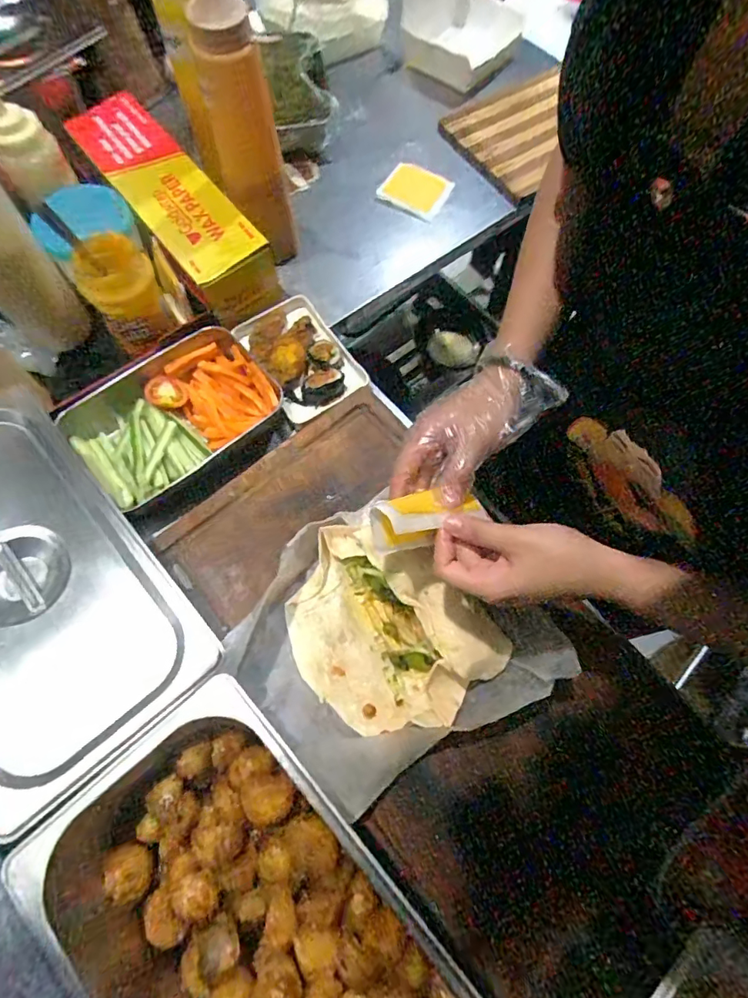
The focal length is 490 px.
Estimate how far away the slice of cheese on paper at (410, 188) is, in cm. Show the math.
Opposite edges: (387, 176), (444, 204)
Actual size ~ 9.7 cm
Apparent size = sqrt((444 - 387)**2 + (204 - 176)**2) = 64 px
Distance = focal length * actual size / apparent size = 490 * 9.7 / 64 = 74.3 cm
